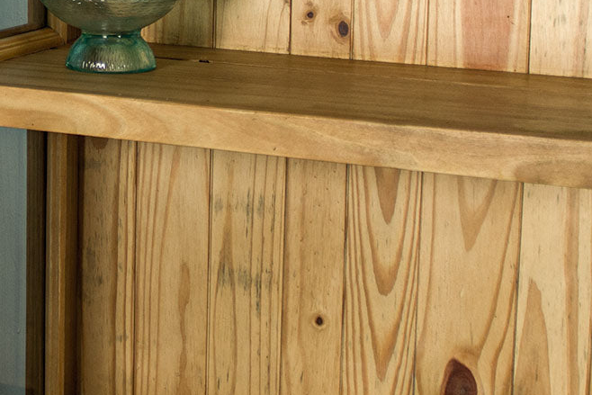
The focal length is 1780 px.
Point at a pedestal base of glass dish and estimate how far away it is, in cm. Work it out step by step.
Pixel: (111, 54)
Edge pixels: (68, 54), (152, 54)
Size in pixels = 152 - 68 = 84 px
Actual size ≈ 7.7 cm
Distance = focal length × actual size / size in pixels = 1780 × 7.7 / 84 = 163.2 cm
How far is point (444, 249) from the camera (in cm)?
172.1
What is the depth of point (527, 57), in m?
1.683
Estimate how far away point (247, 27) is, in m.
1.772
